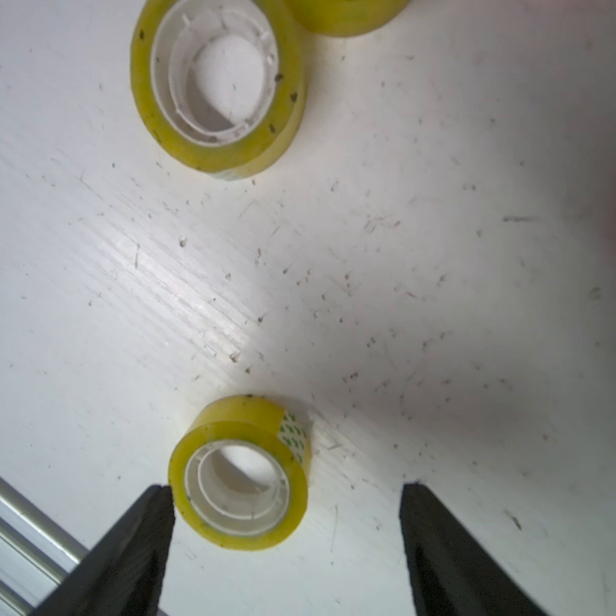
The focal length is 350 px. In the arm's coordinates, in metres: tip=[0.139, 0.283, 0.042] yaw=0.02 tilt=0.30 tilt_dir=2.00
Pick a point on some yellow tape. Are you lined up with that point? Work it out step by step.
Yellow tape: at (236, 159)
Where the gripper would land: (292, 461)
Gap right in the picture ≈ -0.016 m
Gap up in the picture ≈ 0.086 m
Picture right, in the arm's axes = (cos(yaw), sin(yaw)) = (cos(0.02), sin(0.02)) = (1.000, 0.020)
Picture up, in the arm's axes = (-sin(yaw), cos(yaw)) = (-0.020, 1.000)
Move = gap right · picture right + gap up · picture up = -0.016 · (1.000, 0.020) + 0.086 · (-0.020, 1.000) = (-0.018, 0.086) m
New position = tip + move = (0.139, 0.283) + (-0.018, 0.086) = (0.121, 0.369) m
Length of the move = √((-0.018)² + 0.086²) = 0.088 m
Lined up (within 0.02 m)? 0.088 ≥ 0.02, so no
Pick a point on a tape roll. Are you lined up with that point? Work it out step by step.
Tape roll: at (239, 460)
Where the gripper would land: (292, 461)
Gap right in the picture ≈ -0.022 m
Gap up in the picture ≈ -0.014 m
Picture right, in the arm's axes = (cos(yaw), sin(yaw)) = (cos(0.02), sin(0.02)) = (1.000, 0.020)
Picture up, in the arm's axes = (-sin(yaw), cos(yaw)) = (-0.020, 1.000)
Move = gap right · picture right + gap up · picture up = -0.022 · (1.000, 0.020) + (-0.014) · (-0.020, 1.000) = (-0.022, -0.014) m
New position = tip + move = (0.139, 0.283) + (-0.022, -0.014) = (0.117, 0.269) m
Length of the move = √((-0.022)² + (-0.014)²) = 0.026 m
Lined up (within 0.02 m)? 0.026 ≥ 0.02, so no
